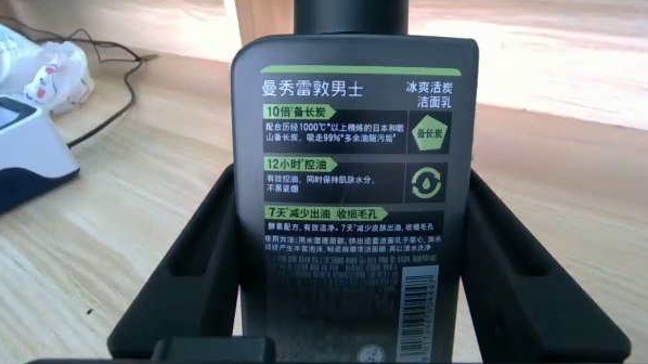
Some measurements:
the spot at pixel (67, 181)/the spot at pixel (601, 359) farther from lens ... the spot at pixel (67, 181)
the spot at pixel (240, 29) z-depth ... 44 centimeters
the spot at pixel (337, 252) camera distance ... 9 centimeters
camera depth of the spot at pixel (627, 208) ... 26 centimeters
